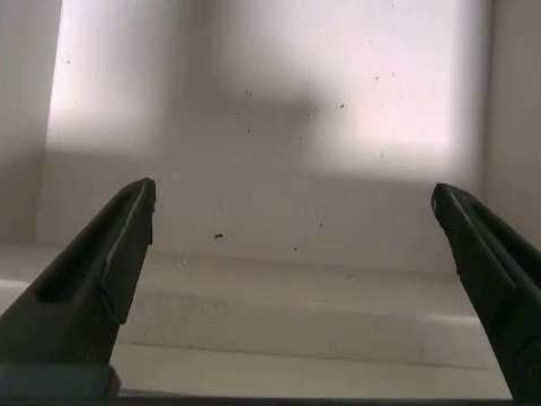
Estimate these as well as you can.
What is the distance between the camera and the spot at [318, 59]?
A) 18.8 centimetres B) 28.7 centimetres
B

depth of the spot at [345, 201]
A) 16.9 centimetres B) 28.7 centimetres
B

What's the depth of the spot at [72, 273] in this frame?
A) 19.2 centimetres B) 8.6 centimetres C) 12.8 centimetres D) 5.7 centimetres
B

Give me the range from the camera to the spot at [232, 32].
A) 15.1 centimetres B) 8.1 centimetres C) 28.4 centimetres
C

Along the viewing direction, how far away is the spot at [409, 134]?
A) 61.0 centimetres B) 42.0 centimetres C) 88.7 centimetres D) 28.9 centimetres
D

